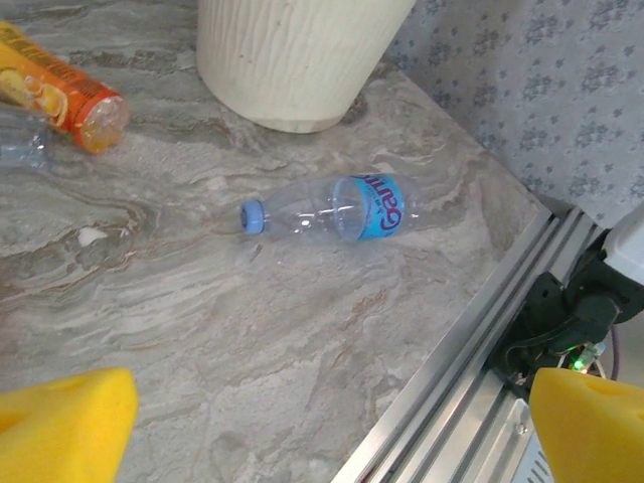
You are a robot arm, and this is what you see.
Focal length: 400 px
1. Need the left-right offset of the metal rail at 473,362 wrt the fingertips. Answer in m. Answer in a sentence.
The lateral offset of the metal rail at 473,362 from the gripper fingertips is 0.157 m right.
2. What is the distance between the camera and the metal rail at 473,362, in m? Answer in a sentence.
Along the camera's viewing axis, the metal rail at 473,362 is 0.432 m out.
